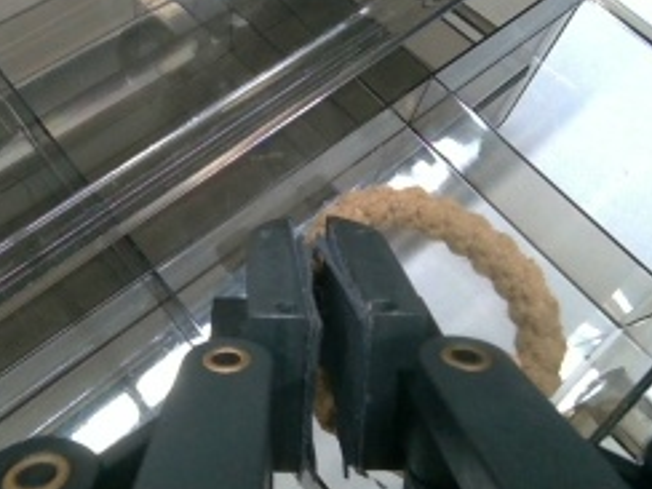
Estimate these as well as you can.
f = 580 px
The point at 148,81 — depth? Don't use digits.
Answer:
Nine inches.
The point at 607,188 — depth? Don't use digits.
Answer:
Nine inches.
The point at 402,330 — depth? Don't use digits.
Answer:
Three inches.
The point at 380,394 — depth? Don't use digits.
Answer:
Three inches.
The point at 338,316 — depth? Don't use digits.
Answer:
Three inches.
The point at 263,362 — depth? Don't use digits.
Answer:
Three inches.
